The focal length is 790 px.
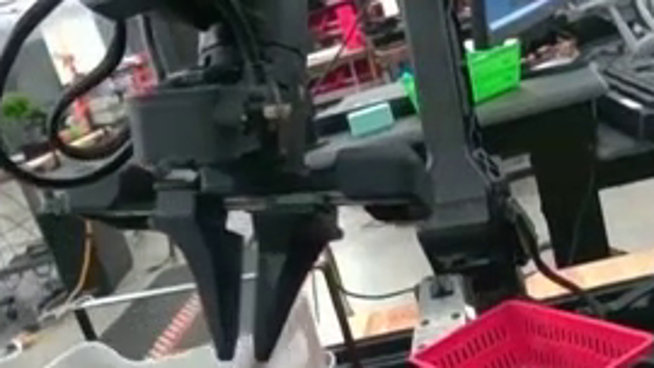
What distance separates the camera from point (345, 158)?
1.235 feet

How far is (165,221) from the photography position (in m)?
0.392

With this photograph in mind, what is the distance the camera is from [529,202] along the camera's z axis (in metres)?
1.051

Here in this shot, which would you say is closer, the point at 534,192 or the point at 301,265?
the point at 301,265

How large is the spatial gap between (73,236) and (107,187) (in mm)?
3768

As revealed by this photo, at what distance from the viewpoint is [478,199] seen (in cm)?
62.8

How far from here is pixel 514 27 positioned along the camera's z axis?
985 mm

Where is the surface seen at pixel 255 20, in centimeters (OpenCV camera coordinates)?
(-3.5, -8.0, 40.3)

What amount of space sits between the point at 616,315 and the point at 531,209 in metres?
0.420

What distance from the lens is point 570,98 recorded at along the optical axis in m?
0.977

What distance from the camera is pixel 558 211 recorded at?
1.023 m

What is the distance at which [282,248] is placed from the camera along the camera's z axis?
389 millimetres

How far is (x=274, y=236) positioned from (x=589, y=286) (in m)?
0.444

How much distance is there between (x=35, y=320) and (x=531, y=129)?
3499 millimetres

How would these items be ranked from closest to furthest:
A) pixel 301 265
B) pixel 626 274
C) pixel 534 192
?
pixel 301 265, pixel 626 274, pixel 534 192

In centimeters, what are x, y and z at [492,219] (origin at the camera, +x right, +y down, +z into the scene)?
(13.4, 2.9, 63.0)

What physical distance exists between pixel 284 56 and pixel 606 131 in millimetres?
748

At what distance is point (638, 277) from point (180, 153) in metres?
0.493

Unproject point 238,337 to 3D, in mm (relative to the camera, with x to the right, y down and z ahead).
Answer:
(-46, 81, 410)

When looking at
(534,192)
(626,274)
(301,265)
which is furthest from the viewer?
(534,192)

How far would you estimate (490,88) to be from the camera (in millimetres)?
1070

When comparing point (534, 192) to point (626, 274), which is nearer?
point (626, 274)
